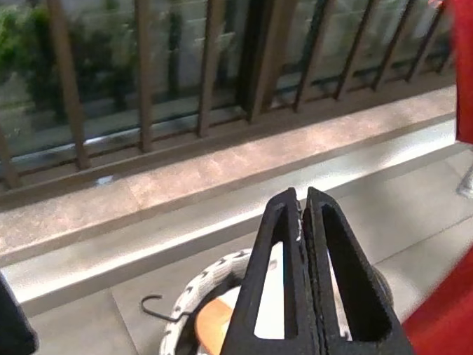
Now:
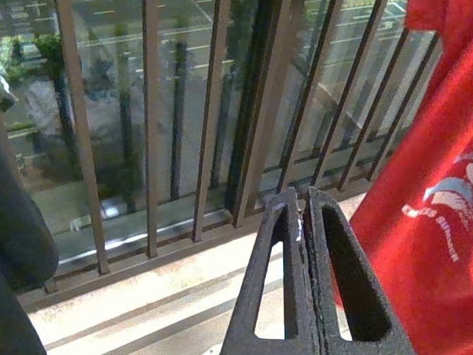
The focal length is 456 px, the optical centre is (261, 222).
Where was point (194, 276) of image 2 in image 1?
[199, 181]
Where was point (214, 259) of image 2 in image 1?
[224, 163]
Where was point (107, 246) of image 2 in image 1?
[88, 140]
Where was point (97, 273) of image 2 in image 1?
[74, 167]
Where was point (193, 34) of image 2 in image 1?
out of view
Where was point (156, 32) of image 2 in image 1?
out of view
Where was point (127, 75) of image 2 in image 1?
out of view
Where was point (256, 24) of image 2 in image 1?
out of view
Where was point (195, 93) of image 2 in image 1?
out of view
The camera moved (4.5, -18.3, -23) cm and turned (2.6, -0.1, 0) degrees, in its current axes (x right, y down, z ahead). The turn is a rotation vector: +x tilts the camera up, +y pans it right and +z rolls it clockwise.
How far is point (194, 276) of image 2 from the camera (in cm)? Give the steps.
Match in image 1: (199, 181)
Lens distortion: small
Without the rotation = (199, 181) rotated by (-2.6, 0.1, 0) degrees = (200, 202)
Shift in y = 202 - 276 = -74 px
Pixels from centre = 202 - 222 = -20 px
Depth = (focal length * move down - pixels from centre * move ahead) / shift = (456 * (-18.3) - (-20) * (-23)) / (-74) = (-8344.8 - 460) / (-74) = -8804.8 / (-74) = 119.0 cm
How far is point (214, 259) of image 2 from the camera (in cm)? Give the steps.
Match in image 1: (224, 163)
Lens distortion: small
Without the rotation = (224, 163) rotated by (-2.6, 0.1, 0) degrees = (225, 184)
Shift in y = 184 - 259 = -75 px
Pixels from centre = 184 - 222 = -38 px
Depth = (focal length * move down - pixels from centre * move ahead) / shift = (456 * (-18.3) - (-38) * (-23)) / (-75) = (-8344.8 - 874) / (-75) = -9218.8 / (-75) = 122.9 cm
